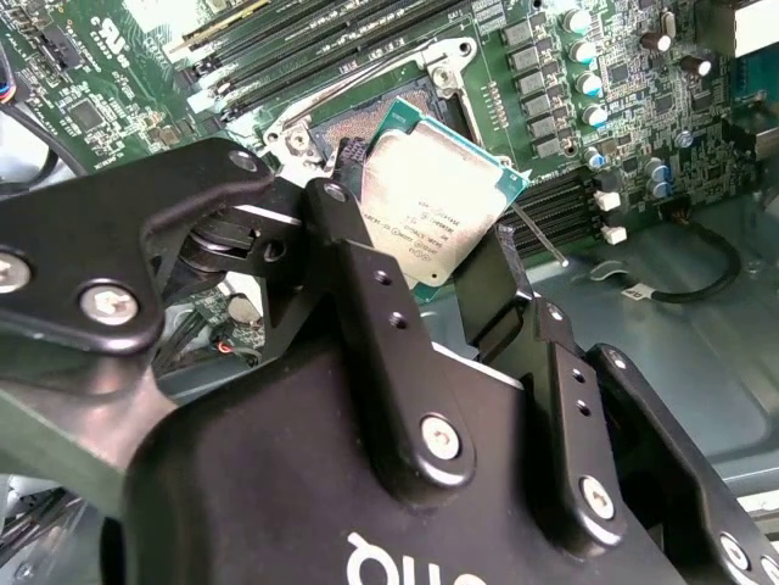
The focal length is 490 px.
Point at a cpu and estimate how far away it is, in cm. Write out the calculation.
Pixel: (432, 201)
Edges: (364, 156), (483, 237)
Apparent span = sqrt((483 - 364)^2 + (237 - 156)^2) = 144 px
Real span ≈ 4.5 cm
Depth = focal length * real span / apparent span = 490 * 4.5 / 144 = 15.3 cm
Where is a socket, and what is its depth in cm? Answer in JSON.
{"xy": [365, 122], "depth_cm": 22.0}
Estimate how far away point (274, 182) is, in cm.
11.7
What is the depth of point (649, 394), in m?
0.12
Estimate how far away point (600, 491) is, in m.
0.07
